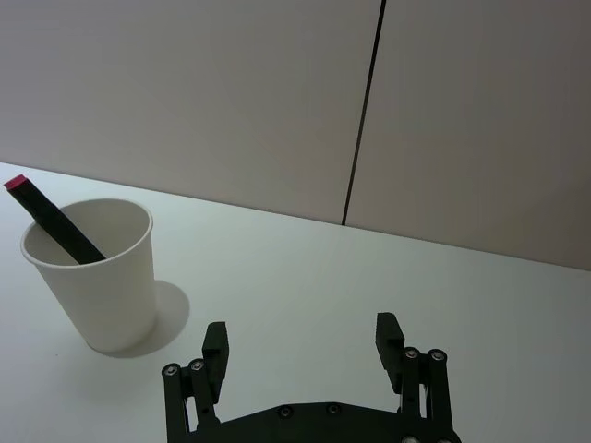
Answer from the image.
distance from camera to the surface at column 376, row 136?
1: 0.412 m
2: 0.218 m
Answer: 1: 0.412 m
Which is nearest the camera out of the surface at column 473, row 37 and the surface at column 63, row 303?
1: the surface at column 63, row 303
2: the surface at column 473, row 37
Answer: 1: the surface at column 63, row 303
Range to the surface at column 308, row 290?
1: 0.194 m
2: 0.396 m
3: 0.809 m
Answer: 2: 0.396 m
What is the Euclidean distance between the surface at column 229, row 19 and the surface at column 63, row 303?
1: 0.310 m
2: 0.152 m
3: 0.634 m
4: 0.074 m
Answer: 1: 0.310 m
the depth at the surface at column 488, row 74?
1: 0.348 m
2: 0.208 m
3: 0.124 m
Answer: 1: 0.348 m
